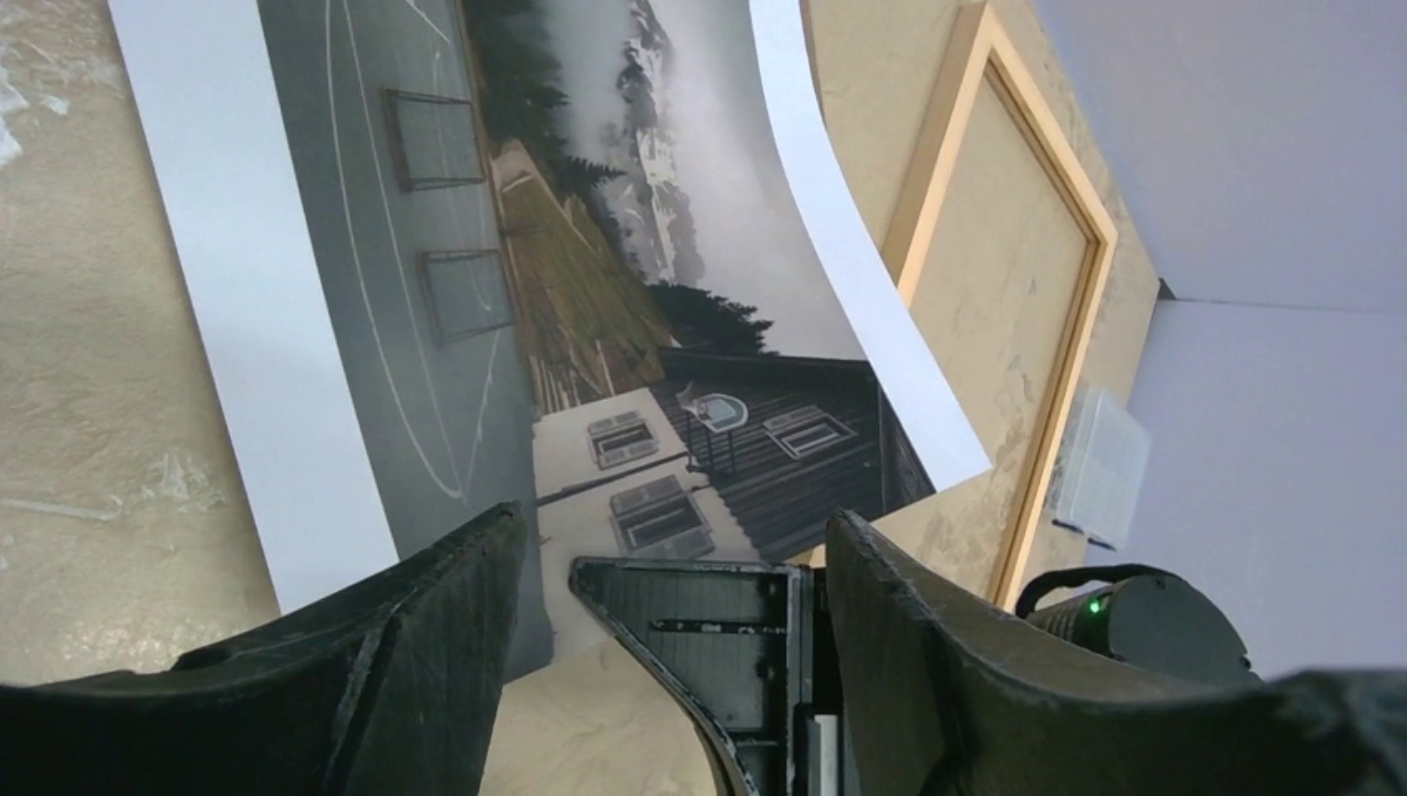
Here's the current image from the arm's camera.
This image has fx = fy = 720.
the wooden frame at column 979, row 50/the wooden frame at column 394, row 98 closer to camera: wooden frame at column 394, row 98
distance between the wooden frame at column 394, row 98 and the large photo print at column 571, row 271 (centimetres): 9.1
